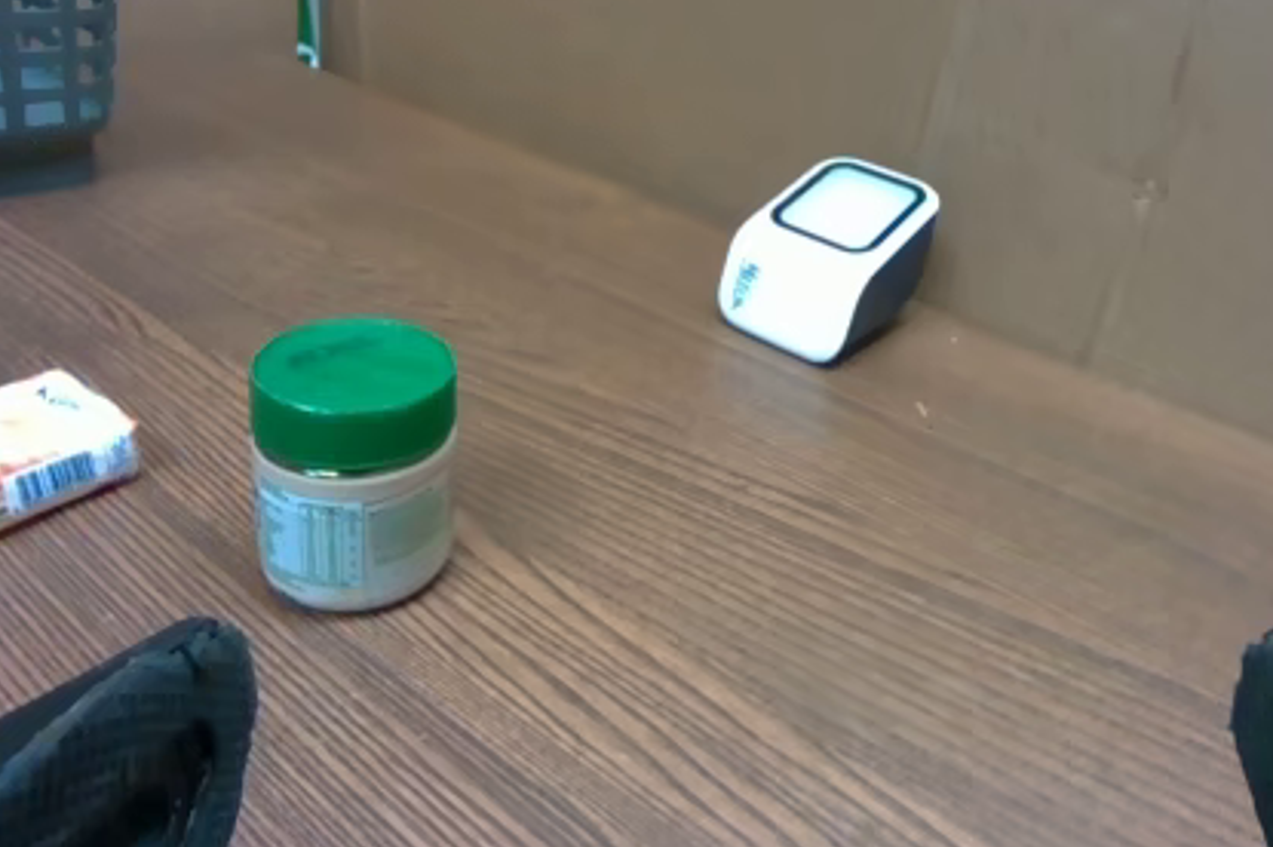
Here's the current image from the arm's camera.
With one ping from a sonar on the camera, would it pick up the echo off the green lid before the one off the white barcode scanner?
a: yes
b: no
a
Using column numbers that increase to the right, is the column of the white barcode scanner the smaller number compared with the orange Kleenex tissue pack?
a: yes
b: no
b
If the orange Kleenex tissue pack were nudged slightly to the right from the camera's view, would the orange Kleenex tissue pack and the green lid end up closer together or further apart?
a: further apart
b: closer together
b
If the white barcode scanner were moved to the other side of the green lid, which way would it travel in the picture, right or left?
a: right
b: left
b
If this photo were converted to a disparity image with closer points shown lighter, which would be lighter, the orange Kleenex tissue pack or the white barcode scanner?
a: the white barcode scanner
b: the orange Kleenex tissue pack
b
